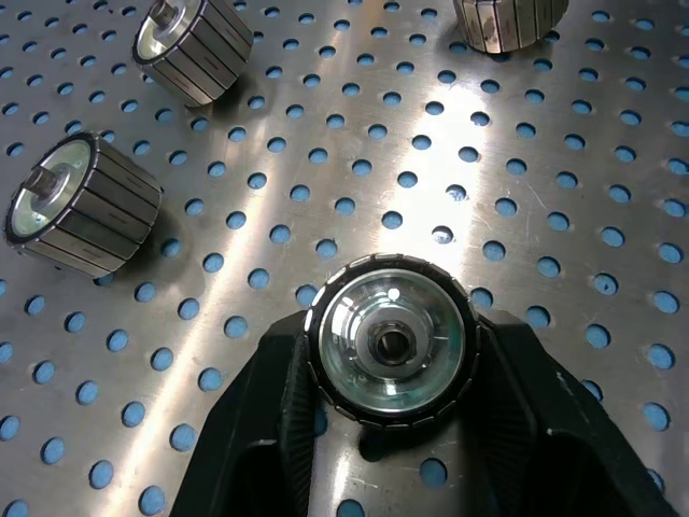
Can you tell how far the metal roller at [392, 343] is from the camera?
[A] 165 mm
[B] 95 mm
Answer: B
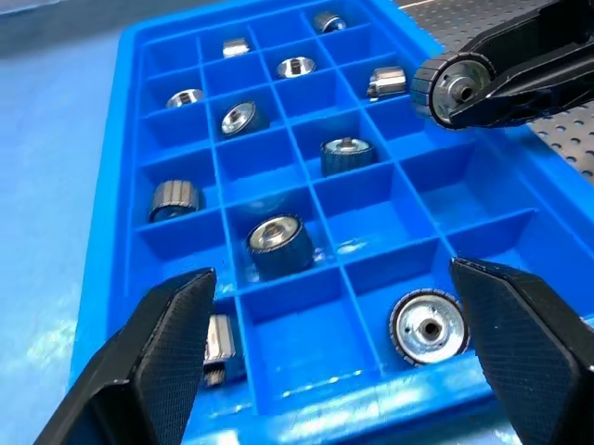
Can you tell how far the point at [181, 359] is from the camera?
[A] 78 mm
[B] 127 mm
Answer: A
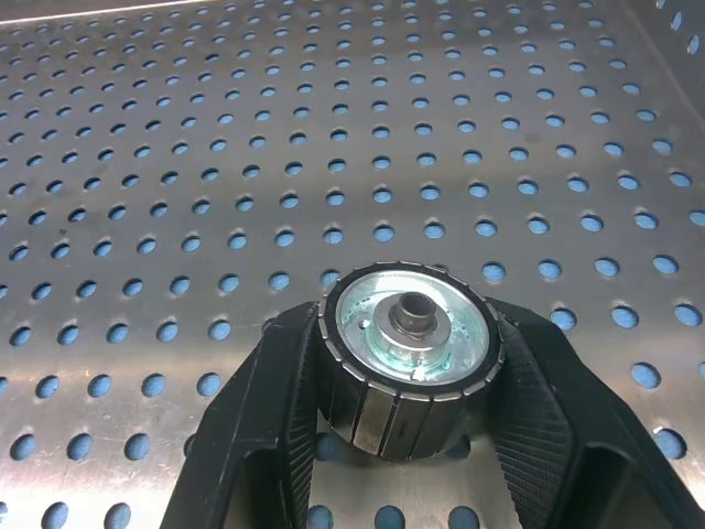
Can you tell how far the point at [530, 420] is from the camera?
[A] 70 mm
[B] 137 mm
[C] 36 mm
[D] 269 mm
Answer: A
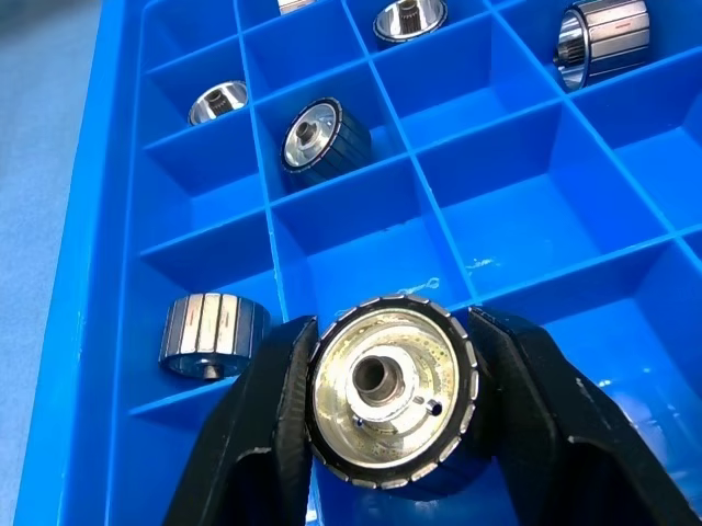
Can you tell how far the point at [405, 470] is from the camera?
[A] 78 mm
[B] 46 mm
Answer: A
